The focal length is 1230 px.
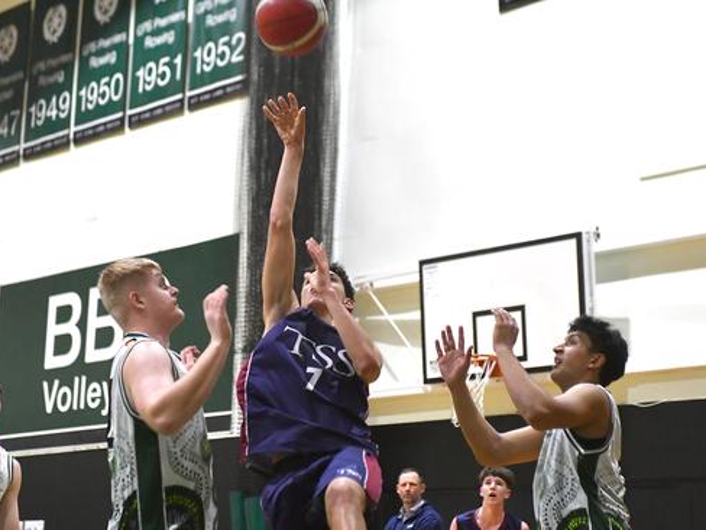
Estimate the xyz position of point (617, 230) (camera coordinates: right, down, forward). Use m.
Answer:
(1.92, -0.25, 8.96)

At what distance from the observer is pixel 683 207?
28.4ft

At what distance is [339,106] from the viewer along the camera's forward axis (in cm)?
1080

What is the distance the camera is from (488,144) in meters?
9.87

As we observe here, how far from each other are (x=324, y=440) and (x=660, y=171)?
4.86 metres

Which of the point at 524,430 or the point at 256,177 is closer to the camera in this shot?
the point at 524,430

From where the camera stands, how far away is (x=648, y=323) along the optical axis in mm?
8723

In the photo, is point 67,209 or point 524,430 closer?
point 524,430

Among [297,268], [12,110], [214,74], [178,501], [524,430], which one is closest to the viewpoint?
[178,501]

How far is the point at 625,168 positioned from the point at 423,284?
1829 mm

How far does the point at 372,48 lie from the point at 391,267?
200cm

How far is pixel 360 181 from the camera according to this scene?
1069 centimetres

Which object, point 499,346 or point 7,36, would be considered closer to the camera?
point 499,346

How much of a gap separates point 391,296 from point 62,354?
4.35 metres

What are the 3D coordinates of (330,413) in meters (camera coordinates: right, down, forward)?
(-0.09, 0.58, 4.77)

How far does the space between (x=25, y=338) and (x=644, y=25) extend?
24.8 feet

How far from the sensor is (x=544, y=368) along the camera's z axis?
349 inches

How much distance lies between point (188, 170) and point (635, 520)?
5.96 meters

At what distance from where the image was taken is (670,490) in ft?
27.4

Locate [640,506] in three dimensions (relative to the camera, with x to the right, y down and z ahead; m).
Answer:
(1.97, 1.65, 8.46)

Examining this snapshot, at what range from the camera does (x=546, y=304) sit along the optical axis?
894 centimetres

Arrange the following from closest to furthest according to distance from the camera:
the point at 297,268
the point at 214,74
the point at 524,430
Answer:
the point at 524,430 → the point at 297,268 → the point at 214,74

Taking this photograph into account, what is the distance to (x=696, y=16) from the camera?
881 centimetres
